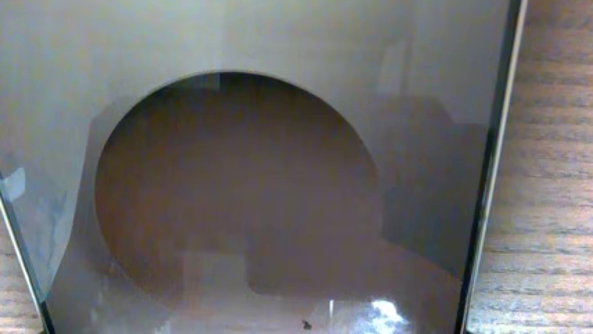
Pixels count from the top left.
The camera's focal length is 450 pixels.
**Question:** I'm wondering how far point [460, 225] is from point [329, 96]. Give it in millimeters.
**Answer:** About 33 mm apart.

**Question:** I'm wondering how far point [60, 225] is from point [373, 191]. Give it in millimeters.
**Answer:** About 54 mm apart.

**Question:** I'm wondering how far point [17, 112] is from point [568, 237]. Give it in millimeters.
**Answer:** About 99 mm apart.

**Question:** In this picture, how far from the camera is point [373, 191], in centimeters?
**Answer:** Estimated at 7.5 cm.

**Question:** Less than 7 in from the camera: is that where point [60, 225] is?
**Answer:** yes

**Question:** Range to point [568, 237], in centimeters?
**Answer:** Maybe 8.6 cm.

